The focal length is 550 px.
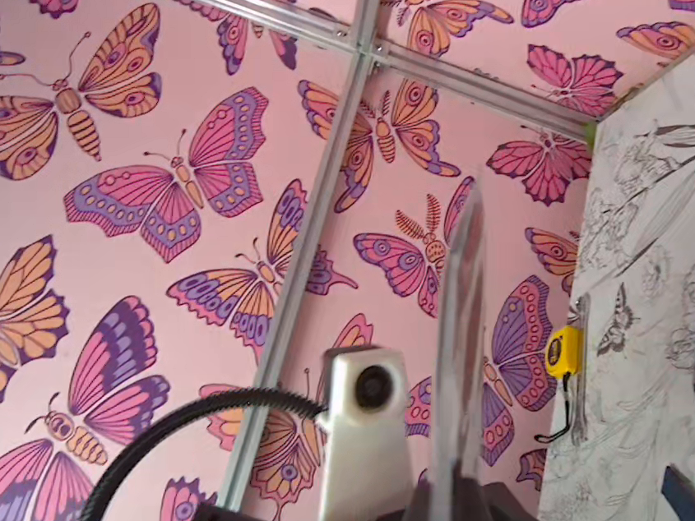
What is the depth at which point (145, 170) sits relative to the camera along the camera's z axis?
2.734 feet

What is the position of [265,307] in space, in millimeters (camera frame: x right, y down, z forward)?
(-106, 56, 813)

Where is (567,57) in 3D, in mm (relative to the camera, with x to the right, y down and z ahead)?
(317, -274, 733)

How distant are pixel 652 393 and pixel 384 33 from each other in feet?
1.977

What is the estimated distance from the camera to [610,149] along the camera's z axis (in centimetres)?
74.6

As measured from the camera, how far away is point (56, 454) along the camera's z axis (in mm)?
782

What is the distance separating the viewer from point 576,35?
68.4 cm

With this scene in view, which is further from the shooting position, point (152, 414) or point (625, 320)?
point (152, 414)

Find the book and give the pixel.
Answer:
(462,331)

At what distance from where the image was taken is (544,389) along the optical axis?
32.28 inches

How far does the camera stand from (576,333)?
706mm

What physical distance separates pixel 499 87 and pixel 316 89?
0.293 m

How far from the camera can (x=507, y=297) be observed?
83.5 centimetres

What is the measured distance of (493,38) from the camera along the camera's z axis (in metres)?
0.755

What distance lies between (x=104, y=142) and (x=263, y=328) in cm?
33.1

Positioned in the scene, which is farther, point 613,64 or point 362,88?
point 362,88

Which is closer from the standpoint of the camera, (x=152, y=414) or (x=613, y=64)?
(x=613, y=64)

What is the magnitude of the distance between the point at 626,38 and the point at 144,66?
68.3 centimetres
